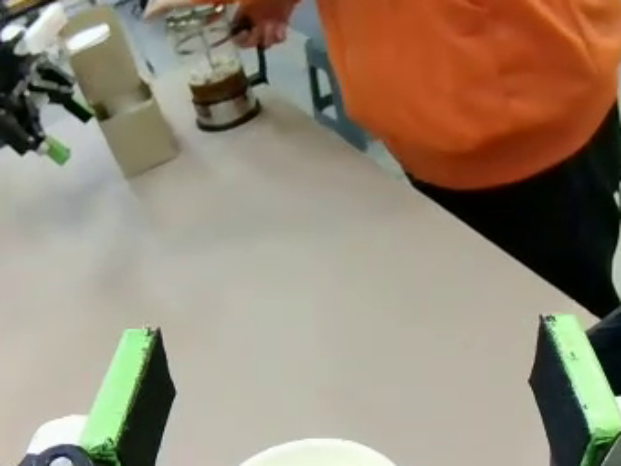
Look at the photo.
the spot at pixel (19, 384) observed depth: 0.60 meters.
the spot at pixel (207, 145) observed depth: 0.92 meters.
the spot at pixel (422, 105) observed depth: 0.64 meters.
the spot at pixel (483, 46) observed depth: 0.58 meters.
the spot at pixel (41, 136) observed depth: 0.74 meters.
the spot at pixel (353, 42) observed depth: 0.68 meters.
